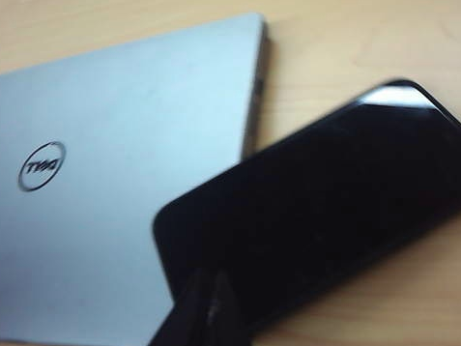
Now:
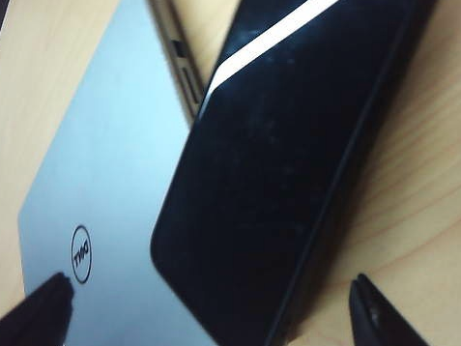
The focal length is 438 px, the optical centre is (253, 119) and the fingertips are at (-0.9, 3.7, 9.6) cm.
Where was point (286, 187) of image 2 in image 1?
[308, 248]
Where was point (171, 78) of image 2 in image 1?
[246, 105]
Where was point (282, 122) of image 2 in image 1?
[328, 200]
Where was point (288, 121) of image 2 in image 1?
[335, 203]
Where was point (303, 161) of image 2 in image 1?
[332, 239]
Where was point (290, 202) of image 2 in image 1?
[305, 259]
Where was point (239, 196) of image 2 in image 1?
[264, 228]
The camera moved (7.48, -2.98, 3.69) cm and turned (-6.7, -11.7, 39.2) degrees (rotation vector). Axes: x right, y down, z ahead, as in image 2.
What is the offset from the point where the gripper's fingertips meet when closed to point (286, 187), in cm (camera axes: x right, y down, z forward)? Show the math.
Same point in image 1: (308, 248)
Lens distortion: small
Corrected for the turn = (308, 248) rotated by (6.7, 11.7, -39.2) degrees = (450, 108)
Disparity in x = 450 − 286 = 164 px
Pixels from centre = 450 − 253 = 197 px
Depth = (focal length × move right − pixels from centre × move ahead) ÷ disparity = (438 × 7.48 − 197 × 3.69) ÷ 164 = (3276.24 − 726.93) ÷ 164 = 2549.31 ÷ 164 = 15.5 cm
Right of the camera = (x − centre x) × depth ÷ focal length = (286 − 253) × 15.5 ÷ 438 = 1.2 cm
Down from the camera = (y − centre y) × depth ÷ focal length = (187 − 119) × 15.5 ÷ 438 = 2.4 cm
Offset = (right, down, depth) − fingertips = (1.2, 2.4, 15.5) − (-0.9, 3.7, 9.6) = (2.1, -1.3, 5.9) cm
Is that point where the fingertips would close? no
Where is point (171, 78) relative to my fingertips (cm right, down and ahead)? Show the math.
Same point in image 1: (246, 105)
Lens distortion: small
Corrected for the turn = (246, 105) rotated by (6.7, 11.7, -39.2) degrees = (305, 34)
Disparity in x = 305 − 171 = 134 px
Pixels from centre = 305 − 253 = 52 px
Depth = (focal length × move right − pixels from centre × move ahead) ÷ disparity = (438 × 7.48 − 52 × 3.69) ÷ 134 = (3276.24 − 191.88) ÷ 134 = 3084.36 ÷ 134 = 23.0 cm
Right of the camera = (x − centre x) × depth ÷ focal length = (171 − 253) × 23.0 ÷ 438 = -4.3 cm
Down from the camera = (y − centre y) × depth ÷ focal length = (78 − 119) × 23.0 ÷ 438 = -2.2 cm
Offset = (right, down, depth) − fingertips = (-4.3, -2.2, 23.0) − (-0.9, 3.7, 9.6) = (-3.4, -5.9, 13.4) cm
Is that point where the fingertips would close? no
